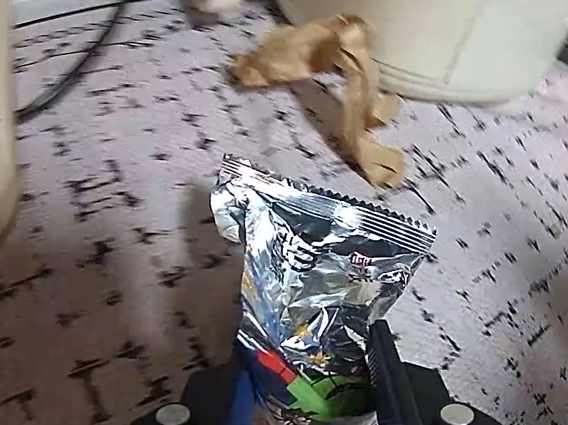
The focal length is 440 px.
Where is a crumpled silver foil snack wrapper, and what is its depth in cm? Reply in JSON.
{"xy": [320, 266], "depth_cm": 12.3}
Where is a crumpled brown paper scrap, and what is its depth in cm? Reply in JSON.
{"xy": [358, 90], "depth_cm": 19.6}
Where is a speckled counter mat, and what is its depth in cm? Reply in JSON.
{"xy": [527, 266], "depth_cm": 21.1}
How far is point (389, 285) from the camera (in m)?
0.128
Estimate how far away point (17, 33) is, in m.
0.231
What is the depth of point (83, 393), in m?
0.125
